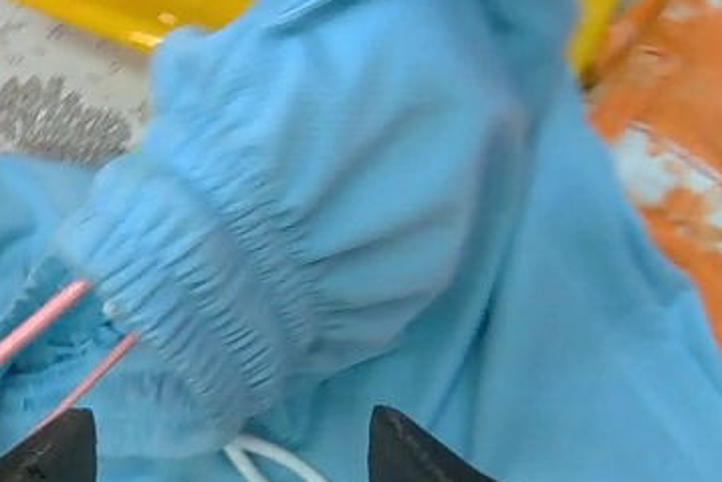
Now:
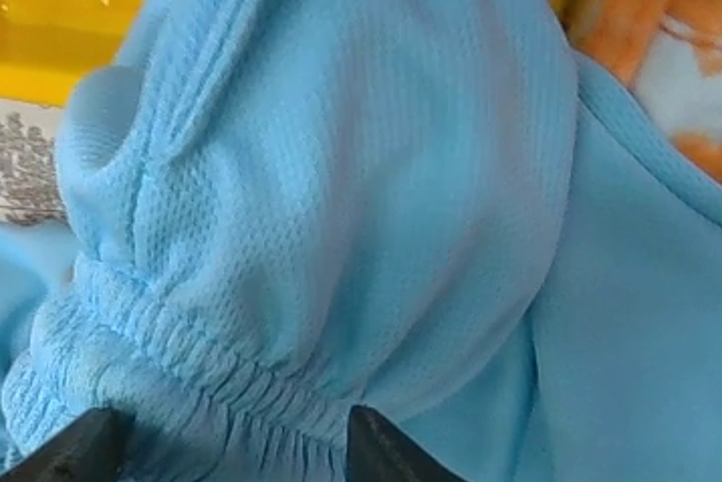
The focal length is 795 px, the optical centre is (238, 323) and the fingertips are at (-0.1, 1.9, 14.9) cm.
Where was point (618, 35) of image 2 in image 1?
[606, 119]
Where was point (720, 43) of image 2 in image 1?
[660, 139]
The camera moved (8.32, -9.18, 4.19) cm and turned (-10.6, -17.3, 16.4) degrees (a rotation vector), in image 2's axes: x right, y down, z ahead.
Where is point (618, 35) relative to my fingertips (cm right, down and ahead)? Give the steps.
Match in image 1: (606, 119)
Lens distortion: small
With the camera's turn undone = (606, 119) rotated by (10.6, 17.3, -16.4) degrees = (880, -285)
Shift in y = -285 − 35 = -320 px
Pixels from centre = -285 − 323 = -608 px
Depth = (focal length × move down − pixels from centre × move ahead) ÷ shift = (795 × (-9.18) − (-608) × 4.19) ÷ (-320) = (-7298.1 − (-2547.52)) ÷ (-320) = -4750.58 ÷ (-320) = 14.8 cm
Right of the camera = (x − centre x) × depth ÷ focal length = (618 − 238) × 14.8 ÷ 795 = 7.1 cm
Down from the camera = (y − centre y) × depth ÷ focal length = (35 − 323) × 14.8 ÷ 795 = -5.4 cm
Offset = (right, down, depth) − fingertips = (7.1, -5.4, 14.8) − (-0.1, 1.9, 14.9) = (7.2, -7.3, -0.1) cm
Between the fingers? no
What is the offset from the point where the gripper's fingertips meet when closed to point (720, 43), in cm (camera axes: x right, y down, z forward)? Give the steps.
Match in image 1: (660, 139)
Lens distortion: small
With the camera's turn undone = (660, 139) rotated by (10.6, 17.3, -16.4) degrees = (971, -292)
Shift in y = -292 − 43 = -335 px
Pixels from centre = -292 − 323 = -615 px
Depth = (focal length × move down − pixels from centre × move ahead) ÷ shift = (795 × (-9.18) − (-615) × 4.19) ÷ (-335) = (-7298.1 − (-2576.85)) ÷ (-335) = -4721.25 ÷ (-335) = 14.1 cm
Right of the camera ≈ 8.7 cm
Down from the camera ≈ -5.0 cm
Offset = (right, down, depth) − fingertips = (8.7, -5.0, 14.1) − (-0.1, 1.9, 14.9) = (8.8, -6.9, -0.8) cm
Between the fingers? no
